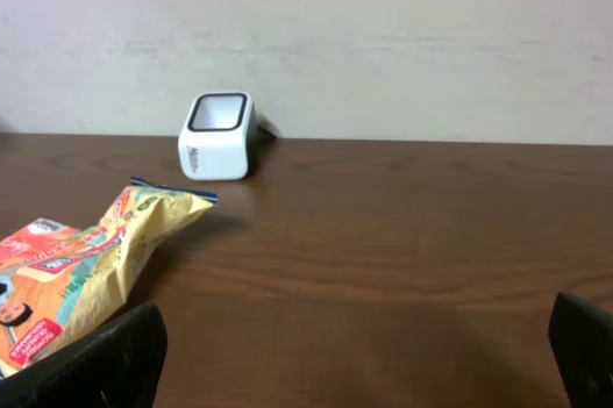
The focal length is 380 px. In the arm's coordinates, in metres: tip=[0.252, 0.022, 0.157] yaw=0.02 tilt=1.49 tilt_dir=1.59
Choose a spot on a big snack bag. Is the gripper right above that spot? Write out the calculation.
Big snack bag: at (59, 272)
Going straight down, the gripper lands: below the picture
Gap right in the picture ≈ -0.218 m
Gap up in the picture ≈ 0.148 m
Picture right, in the arm's axes = (cos(yaw), sin(yaw)) = (cos(0.02), sin(0.02)) = (1.000, 0.020)
Picture up, in the arm's axes = (-sin(yaw), cos(yaw)) = (-0.020, 1.000)
Move = gap right × picture right + gap up × picture up = -0.218 × (1.000, 0.020) + 0.148 × (-0.020, 1.000) = (-0.221, 0.144) m
Goal = tip + move = (0.252, 0.022) + (-0.221, 0.144) = (0.031, 0.166) m
Length of the move = √((-0.221)² + 0.144²) = 0.264 m
Lined up (within 0.02 m)? 0.264 ≥ 0.02, so no
